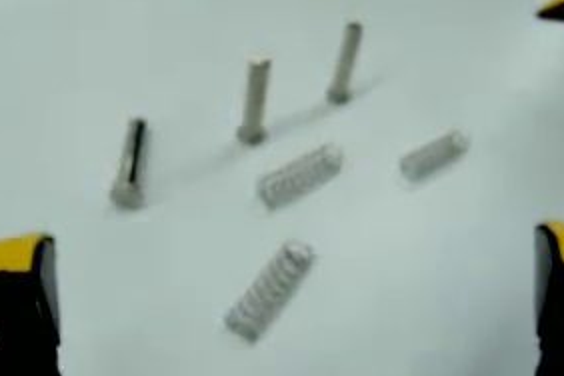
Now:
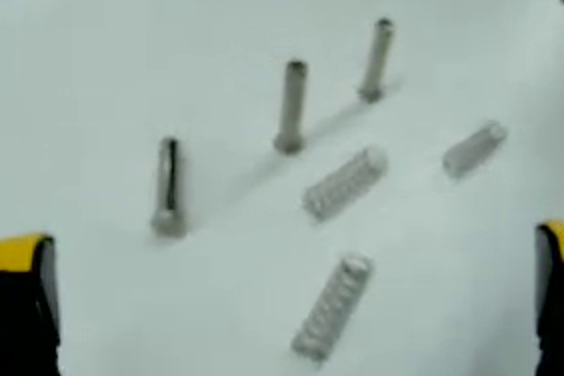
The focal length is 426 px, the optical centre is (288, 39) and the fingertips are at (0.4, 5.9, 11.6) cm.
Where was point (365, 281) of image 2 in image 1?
[305, 268]
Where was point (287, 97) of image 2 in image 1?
[250, 91]
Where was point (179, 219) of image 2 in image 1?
[137, 193]
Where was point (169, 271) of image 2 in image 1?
[122, 241]
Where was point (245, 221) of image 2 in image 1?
[198, 201]
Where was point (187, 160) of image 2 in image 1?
[152, 141]
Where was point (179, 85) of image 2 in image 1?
[155, 73]
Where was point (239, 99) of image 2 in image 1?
[209, 90]
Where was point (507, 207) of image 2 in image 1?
[461, 213]
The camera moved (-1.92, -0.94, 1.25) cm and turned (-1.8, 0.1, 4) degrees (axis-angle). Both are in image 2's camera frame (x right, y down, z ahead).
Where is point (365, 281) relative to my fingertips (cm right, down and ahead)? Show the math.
Same point in image 1: (305, 268)
Lens distortion: too large to triangulate
Depth ~ 17.2 cm
Right of the camera ~ 3.5 cm
Down from the camera ~ 11.2 cm
From the fingertips = (right, down, depth) - fingertips = (3.5, 11.2, 17.2) - (0.4, 5.9, 11.6) = (3.1, 5.3, 5.6) cm
Between the fingers? no
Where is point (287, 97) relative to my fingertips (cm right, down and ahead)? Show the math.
Same point in image 1: (250, 91)
Lens distortion: small
Without the rotation = (250, 91) rotated by (1.8, -0.1, -4) degrees = (253, 80)
Disparity in x = 253 - 287 = -34 px
Pixels from centre = 253 - 288 = -35 px
Depth = (focal length * move right - pixels from centre * move ahead) / disparity = (426 * (-1.92) - (-35) * 1.25) / (-34) = (-817.92 - (-43.75)) / (-34) = -774.17 / (-34) = 22.8 cm
Right of the camera = (x - centre x) * depth / focal length = (287 - 288) * 22.8 / 426 = -0.1 cm
Down from the camera = (y - centre y) * depth / focal length = (97 - 39) * 22.8 / 426 = 3.1 cm
From the fingertips = (right, down, depth) - fingertips = (-0.1, 3.1, 22.8) - (0.4, 5.9, 11.6) = (-0.5, -2.8, 11.2) cm
Between the fingers? no
